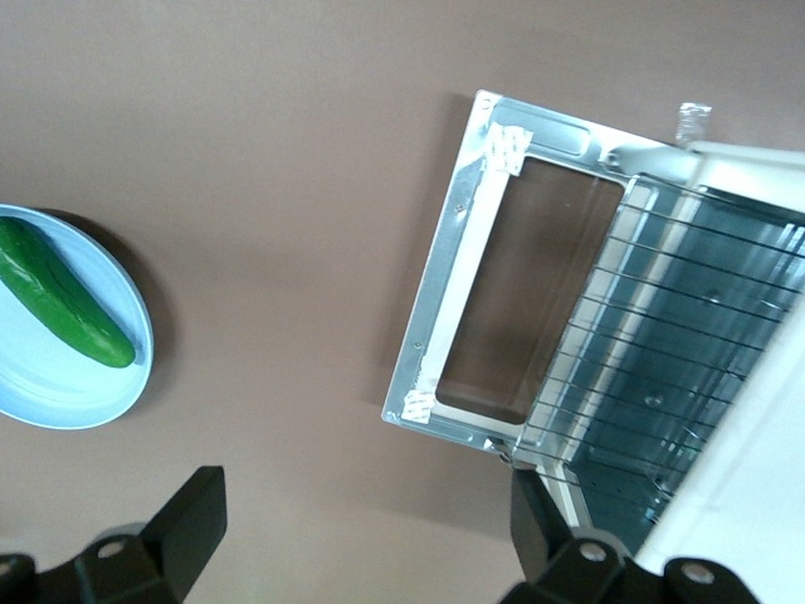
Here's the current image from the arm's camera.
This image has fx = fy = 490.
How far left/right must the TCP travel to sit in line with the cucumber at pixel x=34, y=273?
Roughly 314 millimeters to the left.
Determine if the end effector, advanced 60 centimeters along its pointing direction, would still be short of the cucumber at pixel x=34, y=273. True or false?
false
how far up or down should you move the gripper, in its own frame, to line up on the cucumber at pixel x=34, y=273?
It's 45 millimeters up in the gripper's frame.
